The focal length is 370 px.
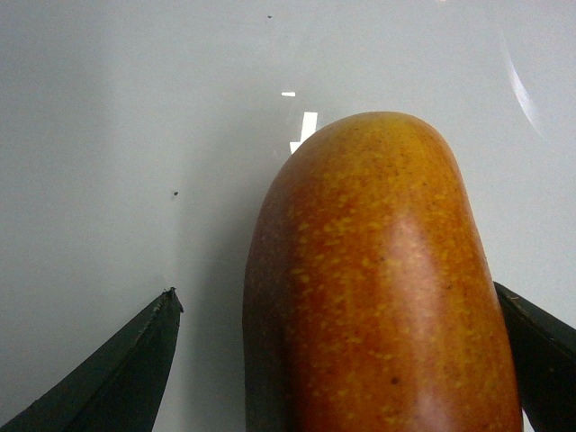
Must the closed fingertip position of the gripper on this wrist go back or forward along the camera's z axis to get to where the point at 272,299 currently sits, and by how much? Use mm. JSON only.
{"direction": "back", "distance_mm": 30}

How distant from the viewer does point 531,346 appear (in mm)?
79

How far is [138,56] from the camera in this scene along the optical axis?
117mm

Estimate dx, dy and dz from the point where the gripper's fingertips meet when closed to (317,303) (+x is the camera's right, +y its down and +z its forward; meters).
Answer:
(-0.005, -0.009, -0.038)

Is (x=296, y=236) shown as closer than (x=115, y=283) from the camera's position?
Yes

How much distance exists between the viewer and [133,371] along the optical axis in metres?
0.075

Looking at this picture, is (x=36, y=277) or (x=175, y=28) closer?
(x=36, y=277)

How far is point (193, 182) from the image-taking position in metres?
0.115

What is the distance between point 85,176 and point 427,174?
0.097 m

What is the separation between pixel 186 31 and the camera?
12.1 cm

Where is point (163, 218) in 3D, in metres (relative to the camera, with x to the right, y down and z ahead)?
(-0.041, -0.002, 0.111)

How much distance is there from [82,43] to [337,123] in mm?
90

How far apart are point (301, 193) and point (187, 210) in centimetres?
5.4

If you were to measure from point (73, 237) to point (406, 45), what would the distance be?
0.451 feet

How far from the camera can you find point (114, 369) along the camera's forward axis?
0.070 m

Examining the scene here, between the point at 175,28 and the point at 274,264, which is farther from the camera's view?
the point at 175,28

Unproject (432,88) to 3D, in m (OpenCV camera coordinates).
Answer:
(0.054, -0.055, 0.145)

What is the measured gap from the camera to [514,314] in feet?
0.274

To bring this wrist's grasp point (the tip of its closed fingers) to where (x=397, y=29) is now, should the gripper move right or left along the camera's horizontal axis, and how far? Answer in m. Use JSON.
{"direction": "right", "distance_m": 0.031}

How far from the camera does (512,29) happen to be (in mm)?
157

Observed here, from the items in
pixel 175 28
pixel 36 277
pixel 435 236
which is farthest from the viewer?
pixel 175 28

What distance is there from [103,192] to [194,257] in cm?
3.4

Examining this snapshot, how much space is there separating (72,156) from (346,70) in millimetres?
97

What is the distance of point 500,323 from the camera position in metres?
0.070

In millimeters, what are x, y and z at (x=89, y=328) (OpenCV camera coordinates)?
(-58, 29, 100)

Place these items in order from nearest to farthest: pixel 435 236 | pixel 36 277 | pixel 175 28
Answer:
pixel 435 236 → pixel 36 277 → pixel 175 28

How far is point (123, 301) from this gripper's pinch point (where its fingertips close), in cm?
5.8
